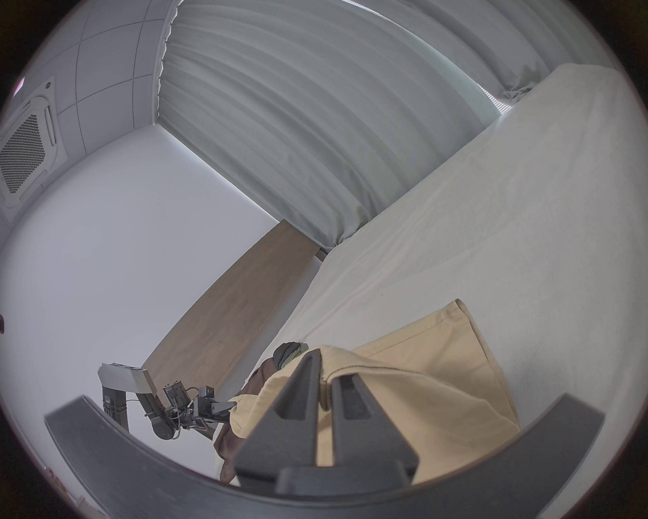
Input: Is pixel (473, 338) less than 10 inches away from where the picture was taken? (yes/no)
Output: yes
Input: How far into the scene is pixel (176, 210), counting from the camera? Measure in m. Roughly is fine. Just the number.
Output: 1.06
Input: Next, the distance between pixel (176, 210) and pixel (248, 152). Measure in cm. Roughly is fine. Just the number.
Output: 70
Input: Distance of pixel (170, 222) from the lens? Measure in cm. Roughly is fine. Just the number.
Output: 101
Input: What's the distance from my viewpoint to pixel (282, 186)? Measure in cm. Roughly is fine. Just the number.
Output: 121
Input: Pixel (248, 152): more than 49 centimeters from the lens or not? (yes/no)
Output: yes
